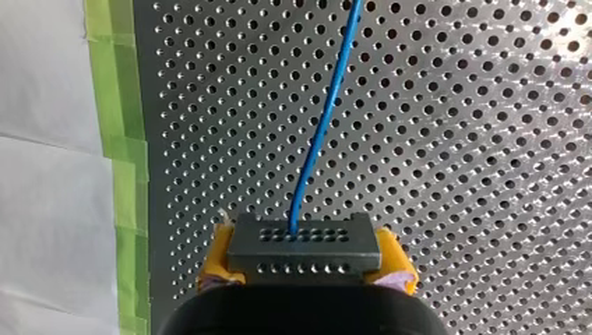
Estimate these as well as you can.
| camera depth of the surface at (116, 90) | 419 millimetres |
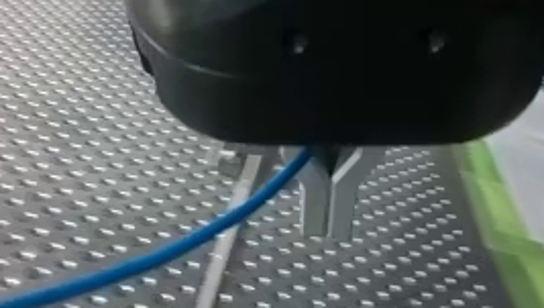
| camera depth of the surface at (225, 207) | 385 millimetres |
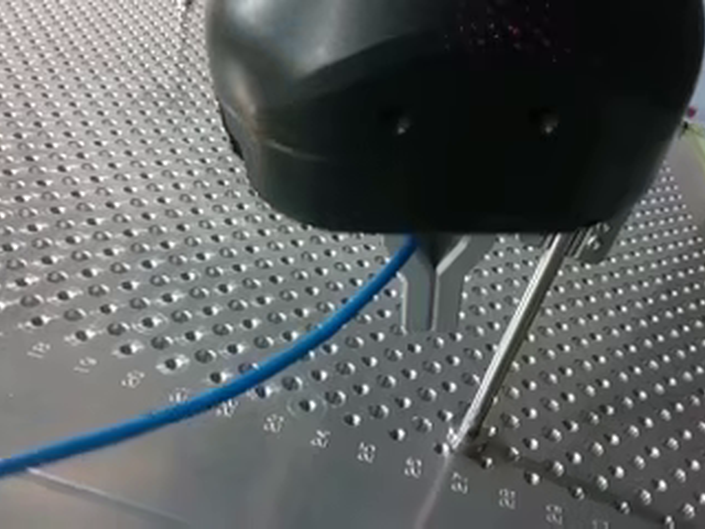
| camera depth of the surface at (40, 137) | 423 millimetres |
